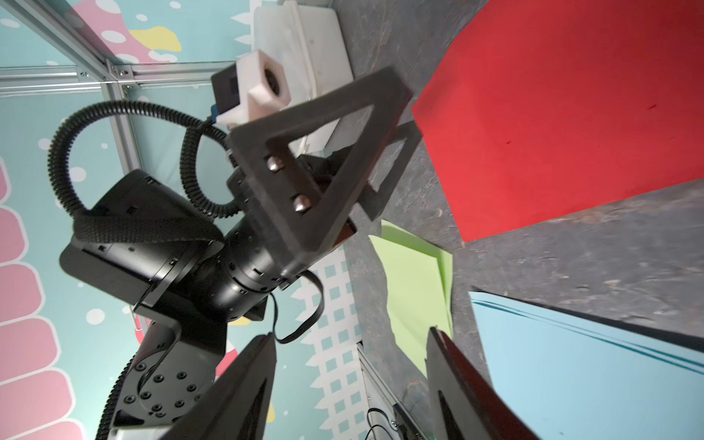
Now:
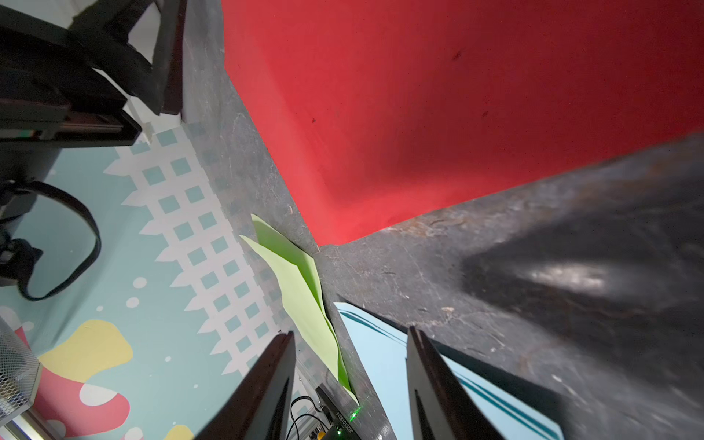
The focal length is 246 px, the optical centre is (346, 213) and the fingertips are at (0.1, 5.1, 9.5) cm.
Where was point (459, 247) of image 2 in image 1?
[634, 227]
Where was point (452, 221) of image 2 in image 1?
[630, 209]
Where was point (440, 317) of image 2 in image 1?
[602, 291]
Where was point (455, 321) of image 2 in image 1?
[619, 291]
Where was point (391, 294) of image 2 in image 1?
[547, 276]
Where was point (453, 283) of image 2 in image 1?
[622, 258]
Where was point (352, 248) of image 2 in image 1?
[509, 239]
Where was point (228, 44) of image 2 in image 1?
[426, 92]
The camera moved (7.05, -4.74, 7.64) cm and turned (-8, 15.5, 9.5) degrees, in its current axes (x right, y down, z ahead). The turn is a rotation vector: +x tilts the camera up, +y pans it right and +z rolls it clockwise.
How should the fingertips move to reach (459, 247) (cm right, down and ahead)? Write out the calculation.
Match in image 1: (634, 227)
Lens distortion: small
With the camera's turn undone = (634, 227) rotated by (8, -15.5, -9.5) degrees = (511, 160)
Parallax in y = 160 - 247 = -87 px
Pixels from centre = 160 - 213 = -53 px
Depth = (focal length * move down - pixels from centre * move ahead) / parallax = (246 * (-4.74) - (-53) * 7.64) / (-87) = (-1166.04 - (-404.92)) / (-87) = -761.12 / (-87) = 8.7 cm
Right of the camera = (x - centre x) * depth / focal length = (459 - 346) * 8.7 / 246 = 4.0 cm
Down from the camera = (y - centre y) * depth / focal length = (247 - 213) * 8.7 / 246 = 1.2 cm
From the fingertips = (right, down, depth) - fingertips = (4.0, 1.2, 8.7) - (0.1, 5.1, 9.5) = (3.9, -3.9, -0.8) cm
Between the fingers? no
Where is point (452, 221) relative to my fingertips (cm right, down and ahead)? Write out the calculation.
Match in image 1: (630, 209)
Lens distortion: small
With the camera's turn undone = (630, 209) rotated by (8, -15.5, -9.5) degrees = (508, 146)
Parallax in y = 146 - 221 = -75 px
Pixels from centre = 146 - 213 = -67 px
Depth = (focal length * move down - pixels from centre * move ahead) / parallax = (246 * (-4.74) - (-67) * 7.64) / (-75) = (-1166.04 - (-511.88)) / (-75) = -654.16 / (-75) = 8.7 cm
Right of the camera = (x - centre x) * depth / focal length = (452 - 346) * 8.7 / 246 = 3.7 cm
Down from the camera = (y - centre y) * depth / focal length = (221 - 213) * 8.7 / 246 = 0.3 cm
From the fingertips = (right, down, depth) - fingertips = (3.7, 0.3, 8.7) - (0.1, 5.1, 9.5) = (3.6, -4.8, -0.8) cm
Between the fingers? no
